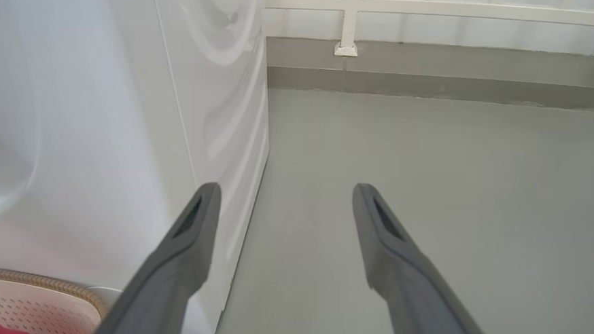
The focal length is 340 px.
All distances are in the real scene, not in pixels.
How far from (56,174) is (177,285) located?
0.877ft

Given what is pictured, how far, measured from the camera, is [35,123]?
244mm

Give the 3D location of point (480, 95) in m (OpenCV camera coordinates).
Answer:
(0.578, -0.227, 1.085)

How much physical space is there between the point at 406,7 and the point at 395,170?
59.7cm

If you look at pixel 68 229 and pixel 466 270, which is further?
pixel 466 270

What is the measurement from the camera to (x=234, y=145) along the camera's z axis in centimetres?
48.6

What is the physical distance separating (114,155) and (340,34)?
1.124 m

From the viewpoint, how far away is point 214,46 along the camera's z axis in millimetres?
360

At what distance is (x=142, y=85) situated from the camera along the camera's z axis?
0.730 feet

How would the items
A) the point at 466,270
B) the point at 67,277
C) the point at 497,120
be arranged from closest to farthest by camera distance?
1. the point at 67,277
2. the point at 466,270
3. the point at 497,120

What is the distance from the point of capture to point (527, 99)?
42.38 inches

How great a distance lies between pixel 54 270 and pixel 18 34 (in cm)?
28.8

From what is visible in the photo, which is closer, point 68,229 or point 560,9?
point 68,229

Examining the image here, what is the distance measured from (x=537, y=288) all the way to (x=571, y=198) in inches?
11.98

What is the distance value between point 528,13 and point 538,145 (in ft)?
1.486

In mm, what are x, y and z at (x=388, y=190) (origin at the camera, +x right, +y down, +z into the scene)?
(204, 53, 768)

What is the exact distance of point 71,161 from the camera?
0.852ft

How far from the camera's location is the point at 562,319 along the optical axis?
1.794ft

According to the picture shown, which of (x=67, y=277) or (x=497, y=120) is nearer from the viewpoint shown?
(x=67, y=277)

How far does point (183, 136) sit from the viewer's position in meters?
0.298

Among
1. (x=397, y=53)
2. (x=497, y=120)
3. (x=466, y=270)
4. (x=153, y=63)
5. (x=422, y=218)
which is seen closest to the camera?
(x=153, y=63)

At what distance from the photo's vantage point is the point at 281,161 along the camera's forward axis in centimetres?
82.5

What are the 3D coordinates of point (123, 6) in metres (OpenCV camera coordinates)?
(-0.105, -0.097, 0.192)
